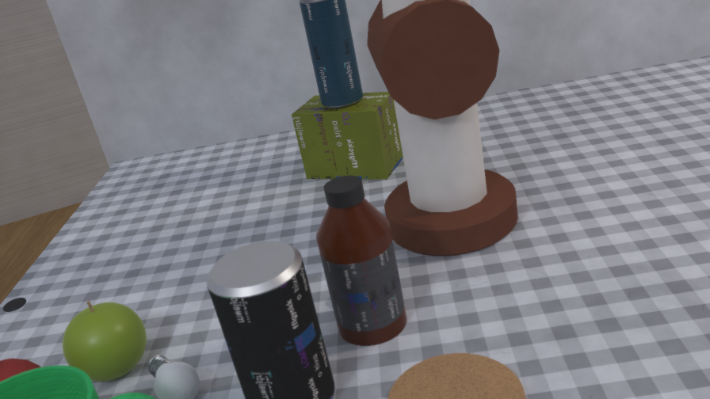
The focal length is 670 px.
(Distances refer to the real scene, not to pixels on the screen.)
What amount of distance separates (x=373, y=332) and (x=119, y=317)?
0.685 ft

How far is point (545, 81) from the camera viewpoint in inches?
40.29

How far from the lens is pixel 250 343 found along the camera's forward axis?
0.443 metres

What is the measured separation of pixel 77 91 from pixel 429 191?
2215mm

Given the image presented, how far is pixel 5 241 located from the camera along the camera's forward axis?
2.463m

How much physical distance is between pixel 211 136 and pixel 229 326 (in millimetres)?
657

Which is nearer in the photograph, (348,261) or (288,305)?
(288,305)

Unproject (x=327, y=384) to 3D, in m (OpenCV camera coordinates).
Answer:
(-0.020, 0.134, 0.485)

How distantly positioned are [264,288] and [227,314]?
33mm

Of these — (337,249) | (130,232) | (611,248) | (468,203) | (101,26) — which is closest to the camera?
(337,249)

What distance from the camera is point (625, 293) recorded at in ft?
1.791

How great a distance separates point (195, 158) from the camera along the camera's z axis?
102.0cm

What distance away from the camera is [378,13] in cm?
63.2

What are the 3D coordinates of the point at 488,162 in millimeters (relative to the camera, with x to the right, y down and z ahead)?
(162, -45, 815)

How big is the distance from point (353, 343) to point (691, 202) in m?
0.360

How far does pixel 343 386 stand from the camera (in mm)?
509

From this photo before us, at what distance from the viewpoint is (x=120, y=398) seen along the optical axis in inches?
16.32

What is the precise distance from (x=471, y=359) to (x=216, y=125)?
0.668 meters

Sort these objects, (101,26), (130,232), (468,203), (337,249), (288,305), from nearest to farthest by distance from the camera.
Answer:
(288,305), (337,249), (468,203), (130,232), (101,26)

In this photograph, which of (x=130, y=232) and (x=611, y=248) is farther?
(x=130, y=232)

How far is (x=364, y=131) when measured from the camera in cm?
80.4

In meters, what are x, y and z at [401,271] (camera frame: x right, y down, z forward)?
(0.044, 0.068, 0.635)
